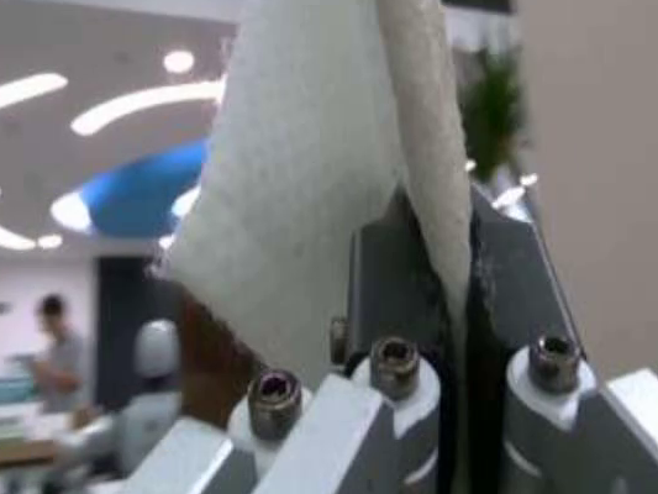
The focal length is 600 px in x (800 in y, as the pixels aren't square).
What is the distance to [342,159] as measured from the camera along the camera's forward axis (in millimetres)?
139

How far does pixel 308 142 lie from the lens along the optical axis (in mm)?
141

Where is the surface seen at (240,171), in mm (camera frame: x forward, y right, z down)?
(145, -21, -14)

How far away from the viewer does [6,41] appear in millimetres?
3901

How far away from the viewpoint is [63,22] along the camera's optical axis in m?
3.838

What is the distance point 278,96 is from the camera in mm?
142

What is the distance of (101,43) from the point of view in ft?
13.171

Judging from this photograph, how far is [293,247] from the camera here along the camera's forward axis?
14.5 centimetres

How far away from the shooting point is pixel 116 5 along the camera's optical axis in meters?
3.722

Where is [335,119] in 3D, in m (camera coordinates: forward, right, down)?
(0.138, 0.002, -0.022)

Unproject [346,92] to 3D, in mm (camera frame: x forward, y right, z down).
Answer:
(137, 4, -27)

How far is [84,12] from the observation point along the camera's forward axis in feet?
12.406
